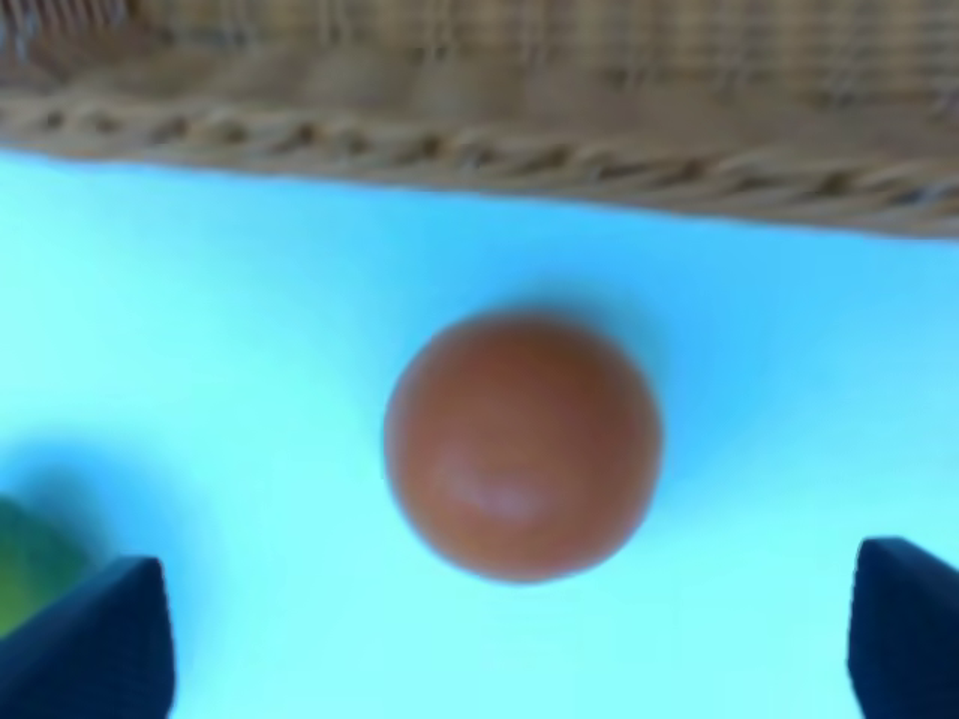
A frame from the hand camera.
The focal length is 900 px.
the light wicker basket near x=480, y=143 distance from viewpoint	17.0 centimetres
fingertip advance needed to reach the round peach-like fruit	7.2 centimetres
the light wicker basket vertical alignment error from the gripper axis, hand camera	up 4.8 centimetres
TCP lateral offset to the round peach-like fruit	right 0.5 centimetres
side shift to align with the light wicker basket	left 0.4 centimetres
